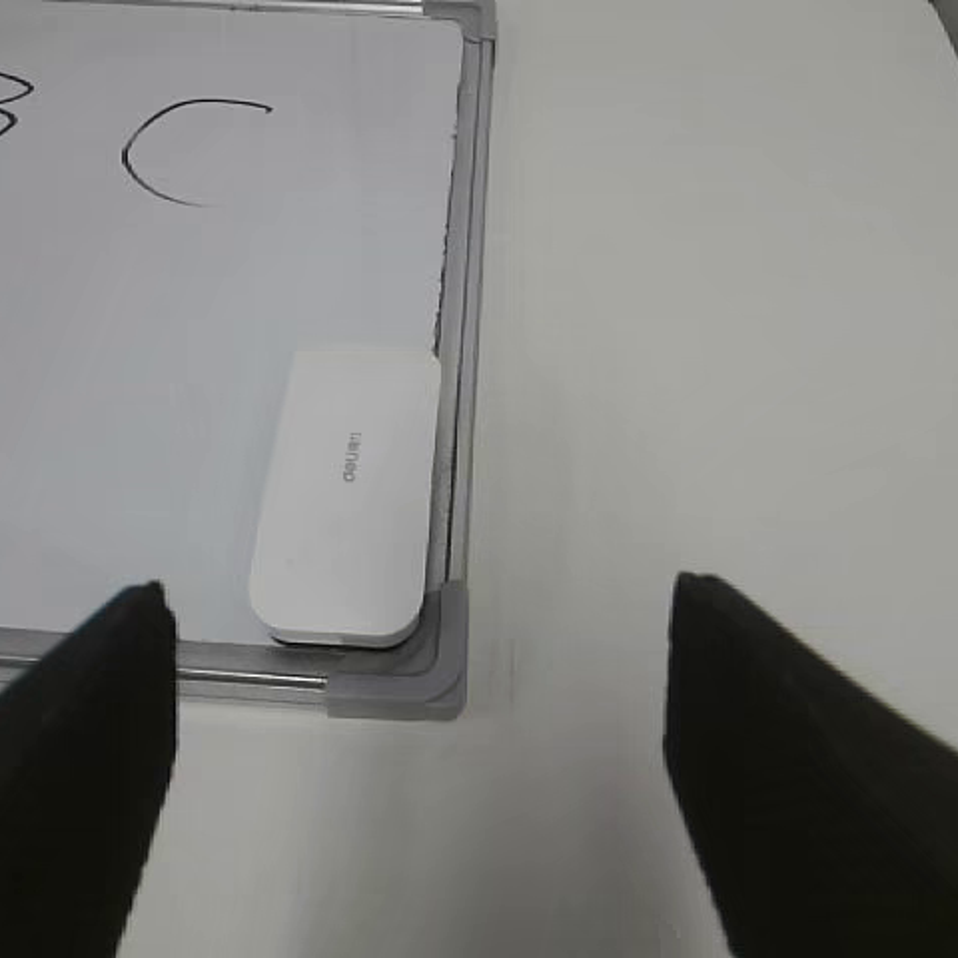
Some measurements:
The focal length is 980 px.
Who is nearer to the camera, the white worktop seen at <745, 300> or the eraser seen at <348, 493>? eraser
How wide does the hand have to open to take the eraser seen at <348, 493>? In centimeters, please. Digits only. 6.6
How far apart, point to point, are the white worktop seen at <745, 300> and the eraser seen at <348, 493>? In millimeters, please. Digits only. 221
